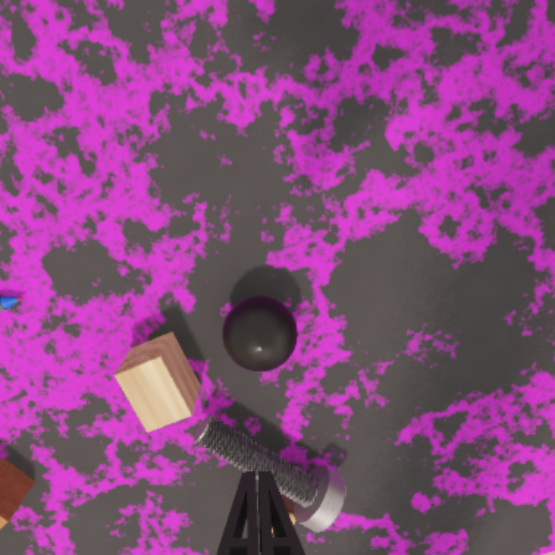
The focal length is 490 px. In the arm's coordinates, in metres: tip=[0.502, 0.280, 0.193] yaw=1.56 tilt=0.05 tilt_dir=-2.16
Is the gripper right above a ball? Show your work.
Ball: at (260, 334)
Where the gripper would land: (259, 342)
Error right in the image ~ 0.000 m
Error up in the image ~ 0.004 m
Image right, in the arm's axes = (cos(yaw), sin(yaw)) = (cos(1.56), sin(1.56)) = (0.011, 1.000)
Image up, in the arm's axes = (-sin(yaw), cos(yaw)) = (-1.000, 0.011)
Move = error right * image right + error up * image up = 0.000 * (0.011, 1.000) + 0.004 * (-1.000, 0.011) = (-0.004, 0.000) m
Target = tip + move = (0.502, 0.280) + (-0.004, 0.000) = (0.498, 0.280) m
Distance to move = sqrt((-0.004)**2 + 0.000**2) = 0.004 m
Lined up (within 0.02 m)? 0.004 < 0.02, so yes
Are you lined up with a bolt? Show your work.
Bolt: at (292, 482)
Where the gripper would land: (259, 342)
Error right in the image ~ 0.020 m
Error up in the image ~ -0.100 m
Image right, in the arm's axes = (cos(yaw), sin(yaw)) = (cos(1.56), sin(1.56)) = (0.011, 1.000)
Image up, in the arm's axes = (-sin(yaw), cos(yaw)) = (-1.000, 0.011)
Move = error right * image right + error up * image up = 0.020 * (0.011, 1.000) + (-0.100) * (-1.000, 0.011) = (0.100, 0.019) m
Target = tip + move = (0.502, 0.280) + (0.100, 0.019) = (0.602, 0.299) m
Distance to move = sqrt(0.100**2 + 0.019**2) = 0.102 m
Lined up (within 0.02 m)? 0.102 >= 0.02, so no
